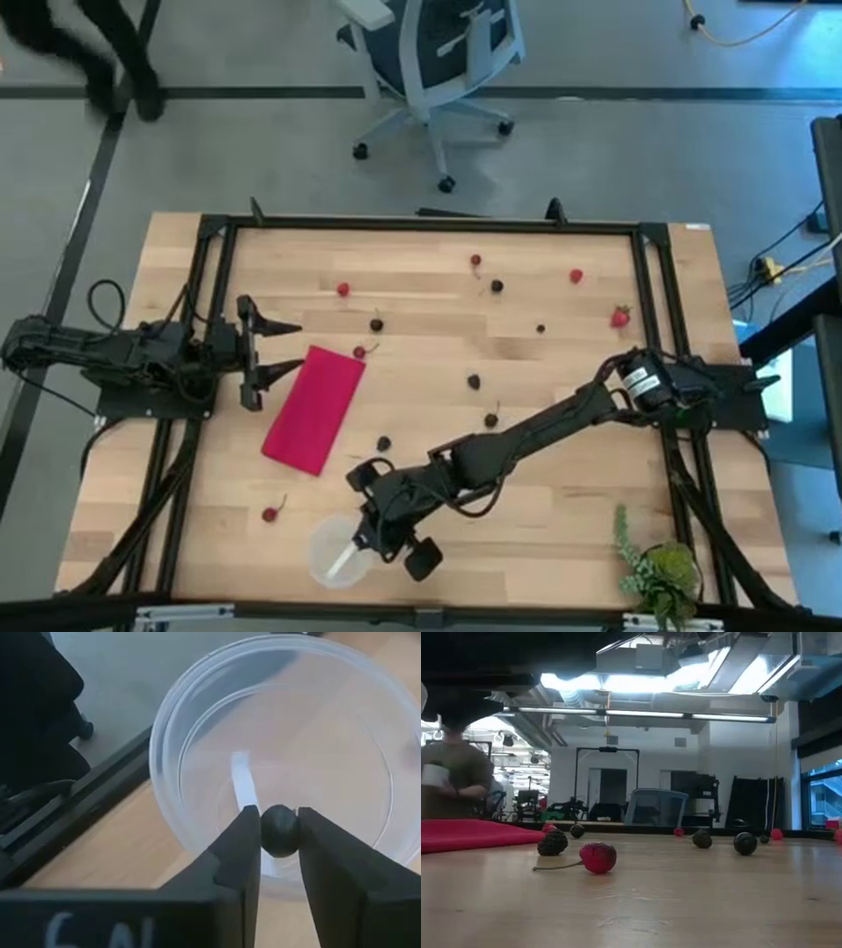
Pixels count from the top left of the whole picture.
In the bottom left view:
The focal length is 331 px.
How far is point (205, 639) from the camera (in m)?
1.321
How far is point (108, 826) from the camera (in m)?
0.193
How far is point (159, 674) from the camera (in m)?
1.197
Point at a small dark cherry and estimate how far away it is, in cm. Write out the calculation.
Position in the image: (279, 826)
Edge pixels: (280, 804), (280, 857)
Apparent size = 857 - 804 = 53 px
Real size ≈ 1.6 cm
Depth = focal length × real size / apparent size = 331 × 1.6 / 53 = 10.0 cm
